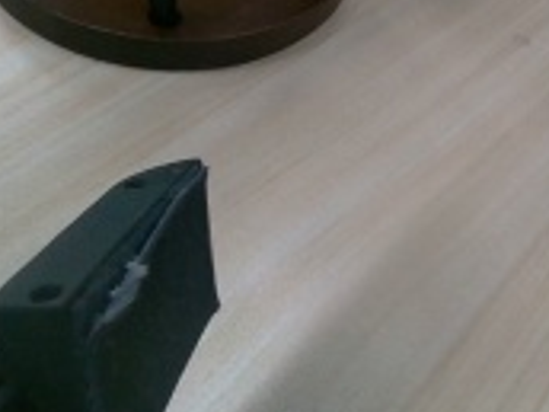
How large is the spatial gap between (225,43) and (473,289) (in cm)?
8.8

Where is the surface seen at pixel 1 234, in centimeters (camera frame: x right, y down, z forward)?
(-5.4, 0.5, 15.4)

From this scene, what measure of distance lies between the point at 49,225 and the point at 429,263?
0.083 meters

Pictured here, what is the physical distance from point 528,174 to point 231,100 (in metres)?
0.081

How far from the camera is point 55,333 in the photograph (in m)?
0.067

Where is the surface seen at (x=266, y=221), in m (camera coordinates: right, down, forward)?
(-0.001, 0.003, 0.162)

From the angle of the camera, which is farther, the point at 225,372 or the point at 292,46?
the point at 292,46

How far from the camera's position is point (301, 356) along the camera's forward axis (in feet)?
0.475

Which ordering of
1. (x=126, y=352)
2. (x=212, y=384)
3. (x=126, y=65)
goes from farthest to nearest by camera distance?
(x=126, y=65)
(x=212, y=384)
(x=126, y=352)

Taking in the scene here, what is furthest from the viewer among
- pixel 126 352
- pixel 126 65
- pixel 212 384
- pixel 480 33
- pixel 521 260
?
pixel 480 33

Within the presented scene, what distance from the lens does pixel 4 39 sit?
0.184 metres

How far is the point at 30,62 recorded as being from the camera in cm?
18.1

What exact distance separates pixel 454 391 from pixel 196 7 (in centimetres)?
11.4

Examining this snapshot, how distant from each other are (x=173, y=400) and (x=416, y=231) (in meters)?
0.066

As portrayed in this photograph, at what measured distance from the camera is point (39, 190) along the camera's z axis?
16.1cm

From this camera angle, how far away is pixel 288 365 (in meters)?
0.143

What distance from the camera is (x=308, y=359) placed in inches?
5.68

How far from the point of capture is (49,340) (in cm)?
6.7

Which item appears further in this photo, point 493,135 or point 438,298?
point 493,135

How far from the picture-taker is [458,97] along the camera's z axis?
0.191 meters

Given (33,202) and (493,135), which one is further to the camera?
(493,135)

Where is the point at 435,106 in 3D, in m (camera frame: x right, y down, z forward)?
(0.045, -0.028, 0.188)

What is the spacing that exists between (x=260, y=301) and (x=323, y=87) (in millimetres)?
66
